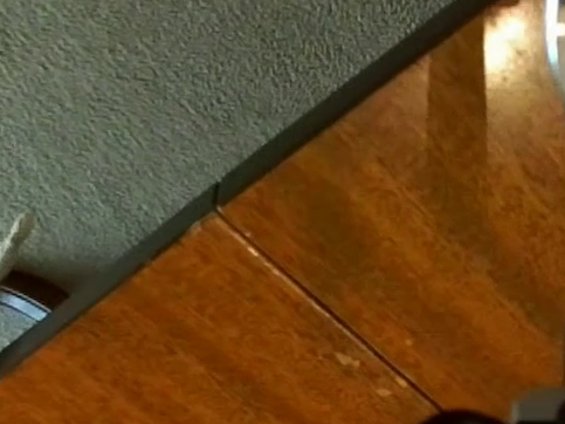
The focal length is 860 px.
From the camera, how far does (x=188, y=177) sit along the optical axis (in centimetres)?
112.5

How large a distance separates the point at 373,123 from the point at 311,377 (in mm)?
102

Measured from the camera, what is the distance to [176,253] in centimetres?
28.2

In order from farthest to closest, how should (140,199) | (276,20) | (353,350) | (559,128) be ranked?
(140,199) > (276,20) > (353,350) > (559,128)

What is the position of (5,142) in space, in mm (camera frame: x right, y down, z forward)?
(-316, -79, 1118)

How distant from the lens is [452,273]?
281 millimetres

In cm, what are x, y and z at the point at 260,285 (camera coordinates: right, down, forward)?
(-0.7, 2.4, 28.8)

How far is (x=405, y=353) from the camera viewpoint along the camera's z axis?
0.301 metres

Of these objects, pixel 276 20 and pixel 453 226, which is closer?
pixel 453 226

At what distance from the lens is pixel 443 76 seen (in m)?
0.245

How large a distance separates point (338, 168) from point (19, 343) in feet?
0.426

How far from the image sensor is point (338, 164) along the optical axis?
0.262 m

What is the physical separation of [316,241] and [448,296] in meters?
0.050

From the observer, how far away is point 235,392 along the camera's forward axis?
1.027 feet

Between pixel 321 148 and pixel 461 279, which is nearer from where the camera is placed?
pixel 321 148

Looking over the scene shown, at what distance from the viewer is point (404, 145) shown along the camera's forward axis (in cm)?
25.7

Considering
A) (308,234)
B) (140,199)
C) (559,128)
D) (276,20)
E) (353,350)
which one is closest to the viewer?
(559,128)

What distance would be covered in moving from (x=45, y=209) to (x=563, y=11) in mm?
1074

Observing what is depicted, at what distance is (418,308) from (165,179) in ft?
2.829

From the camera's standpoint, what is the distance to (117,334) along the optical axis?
0.300m

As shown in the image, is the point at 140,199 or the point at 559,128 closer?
the point at 559,128

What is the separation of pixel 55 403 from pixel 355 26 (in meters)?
0.767

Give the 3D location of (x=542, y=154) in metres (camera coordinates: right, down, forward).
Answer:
(0.079, -0.018, 0.256)
